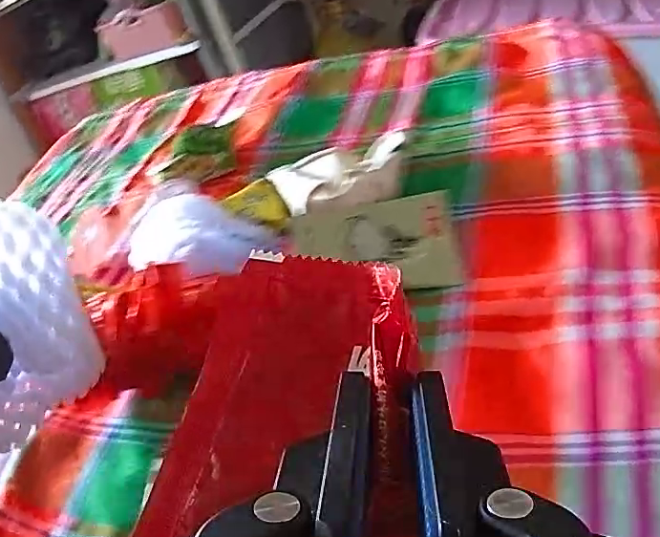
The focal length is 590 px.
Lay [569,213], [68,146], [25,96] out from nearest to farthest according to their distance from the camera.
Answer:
[569,213] → [68,146] → [25,96]

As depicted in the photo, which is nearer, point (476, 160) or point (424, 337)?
point (424, 337)

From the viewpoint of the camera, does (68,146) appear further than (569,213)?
Yes

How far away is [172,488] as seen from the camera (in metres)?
0.126

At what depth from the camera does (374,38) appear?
4.408 feet

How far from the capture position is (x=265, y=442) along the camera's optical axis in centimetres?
13.0

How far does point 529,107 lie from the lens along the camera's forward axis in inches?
14.22

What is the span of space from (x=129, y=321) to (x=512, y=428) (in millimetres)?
166

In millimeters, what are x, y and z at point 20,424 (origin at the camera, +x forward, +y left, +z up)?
(166, 100, -50)

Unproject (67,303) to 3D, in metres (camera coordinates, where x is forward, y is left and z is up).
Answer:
(0.164, 0.079, -0.011)

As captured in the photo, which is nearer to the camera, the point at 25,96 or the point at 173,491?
the point at 173,491

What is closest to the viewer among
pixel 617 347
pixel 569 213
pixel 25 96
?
pixel 617 347

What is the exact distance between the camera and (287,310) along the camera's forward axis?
14.6cm

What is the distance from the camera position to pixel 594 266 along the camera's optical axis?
245 millimetres

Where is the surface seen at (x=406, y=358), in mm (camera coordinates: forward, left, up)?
(128, -17, -20)

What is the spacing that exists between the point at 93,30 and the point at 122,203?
1095 mm

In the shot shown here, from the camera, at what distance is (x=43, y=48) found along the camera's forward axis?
1.356 metres

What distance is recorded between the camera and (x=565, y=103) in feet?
1.157

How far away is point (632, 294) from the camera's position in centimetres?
22.7

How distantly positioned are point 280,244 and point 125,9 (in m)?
1.066

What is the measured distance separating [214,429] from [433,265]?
0.164 m

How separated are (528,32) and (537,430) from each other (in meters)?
0.358

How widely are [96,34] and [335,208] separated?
50.73 inches
